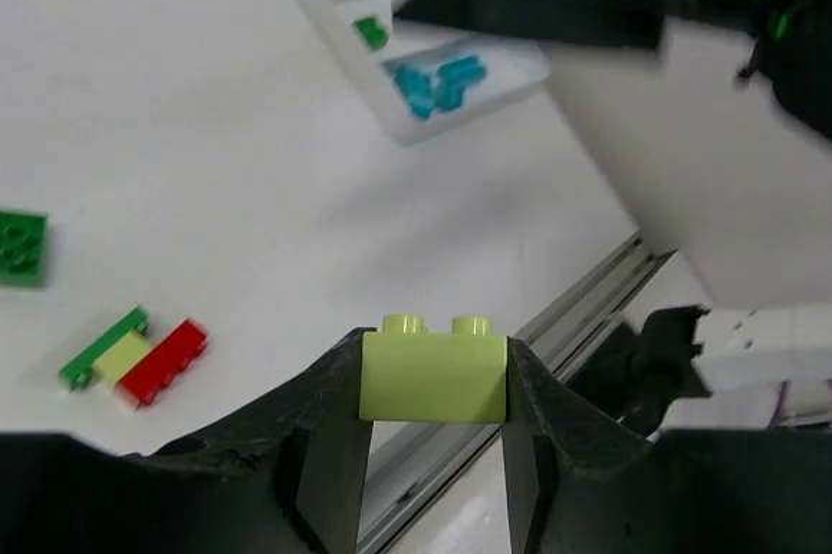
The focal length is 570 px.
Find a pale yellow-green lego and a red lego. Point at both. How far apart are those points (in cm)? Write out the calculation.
Pale yellow-green lego: at (420, 375), depth ~ 12.7 cm
Red lego: at (170, 358), depth ~ 38.3 cm
Difference across the image ~ 19.2 cm
Depth difference = 38.3 - 12.7 = 25.6 cm
Straight-line distance = sqrt(difference across the image**2 + depth difference**2) = sqrt(19.2**2 + 25.6**2) = 32.0 cm
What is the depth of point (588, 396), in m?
0.612
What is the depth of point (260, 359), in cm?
44.8
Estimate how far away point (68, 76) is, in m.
0.446
